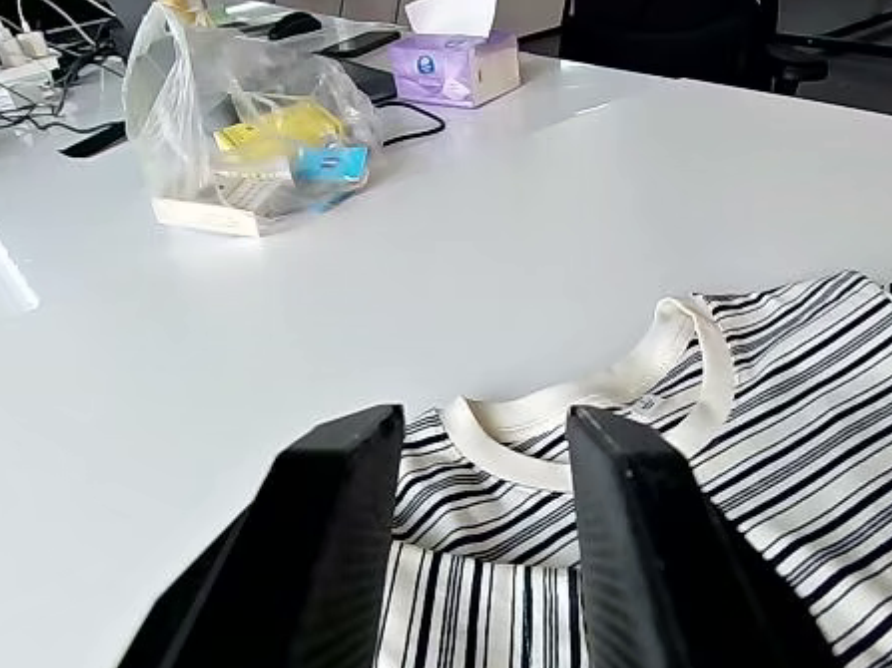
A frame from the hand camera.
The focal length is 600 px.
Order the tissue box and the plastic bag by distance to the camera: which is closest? Of the tissue box and the plastic bag, the lower depth value goes to the plastic bag.
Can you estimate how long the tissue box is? At full length, the tissue box measures close to 0.147m.
